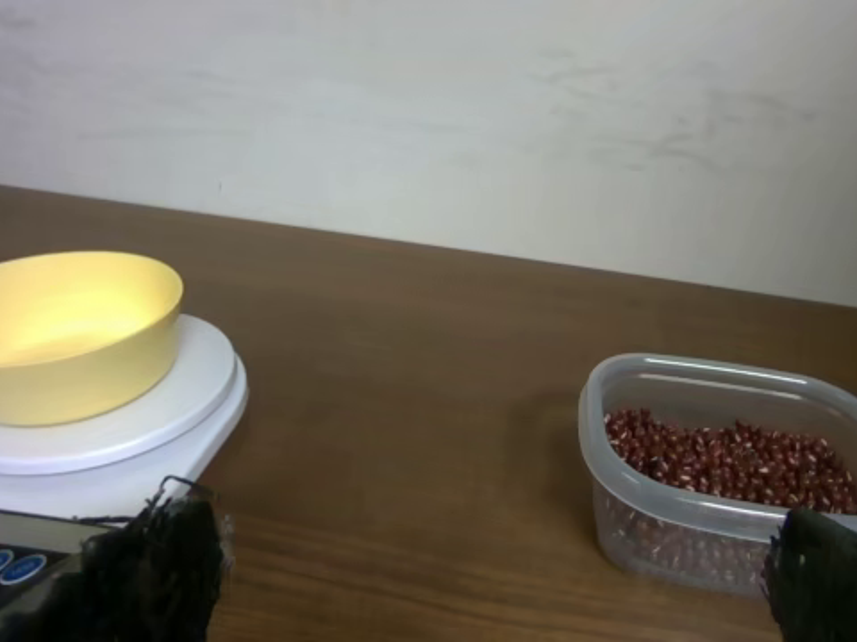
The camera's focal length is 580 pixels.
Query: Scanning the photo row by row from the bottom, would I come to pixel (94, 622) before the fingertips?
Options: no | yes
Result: yes
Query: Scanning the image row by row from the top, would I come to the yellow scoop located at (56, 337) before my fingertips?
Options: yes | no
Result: yes
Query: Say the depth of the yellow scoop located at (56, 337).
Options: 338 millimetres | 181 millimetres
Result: 338 millimetres
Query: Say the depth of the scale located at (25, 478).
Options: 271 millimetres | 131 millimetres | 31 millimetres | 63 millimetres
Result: 271 millimetres
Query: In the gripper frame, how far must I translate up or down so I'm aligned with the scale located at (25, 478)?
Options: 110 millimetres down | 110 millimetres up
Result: 110 millimetres down
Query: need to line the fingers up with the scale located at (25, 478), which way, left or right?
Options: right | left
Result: left
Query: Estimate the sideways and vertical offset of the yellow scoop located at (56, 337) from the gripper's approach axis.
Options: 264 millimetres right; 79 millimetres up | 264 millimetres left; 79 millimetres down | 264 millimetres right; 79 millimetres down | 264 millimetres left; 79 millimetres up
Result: 264 millimetres left; 79 millimetres down
